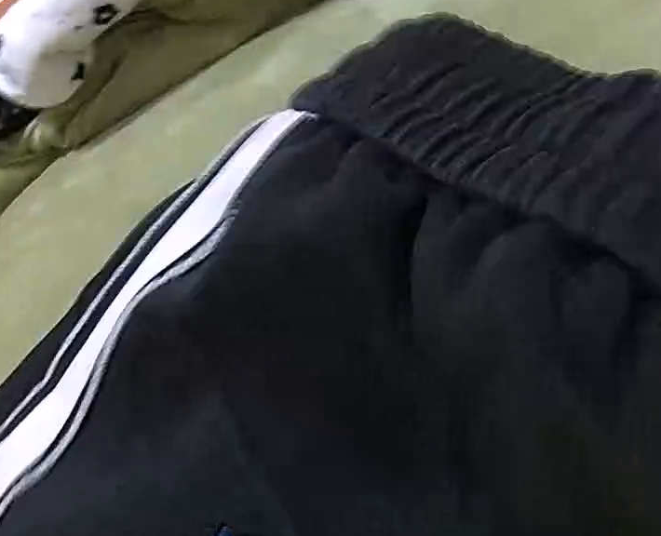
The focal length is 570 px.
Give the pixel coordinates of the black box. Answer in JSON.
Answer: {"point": null}
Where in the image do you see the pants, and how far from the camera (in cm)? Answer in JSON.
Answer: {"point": [431, 356], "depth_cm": 11}
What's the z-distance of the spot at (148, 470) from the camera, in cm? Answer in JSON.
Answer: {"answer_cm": 15}
